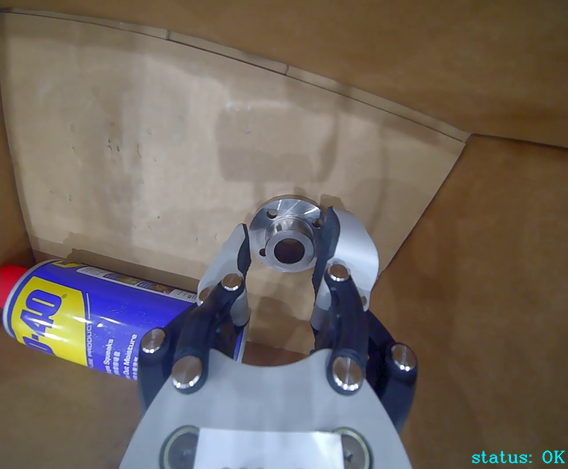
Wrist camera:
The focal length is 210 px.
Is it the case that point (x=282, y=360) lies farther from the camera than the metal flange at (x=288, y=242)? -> Yes
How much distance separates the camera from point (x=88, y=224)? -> From where the picture was taken, point (x=88, y=224) is about 15.3 cm away.
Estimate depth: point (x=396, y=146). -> From the viewpoint of this photo, point (x=396, y=146) is 12.4 cm away.
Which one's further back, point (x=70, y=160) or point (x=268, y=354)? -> Of the pair point (x=70, y=160) and point (x=268, y=354), the one farther out is point (x=268, y=354).
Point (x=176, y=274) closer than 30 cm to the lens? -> Yes
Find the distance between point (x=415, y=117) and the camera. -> The range from the camera to point (x=415, y=117) is 11.5 cm.
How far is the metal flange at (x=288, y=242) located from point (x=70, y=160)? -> The estimated distance from point (x=70, y=160) to the metal flange at (x=288, y=242) is 15.4 cm.
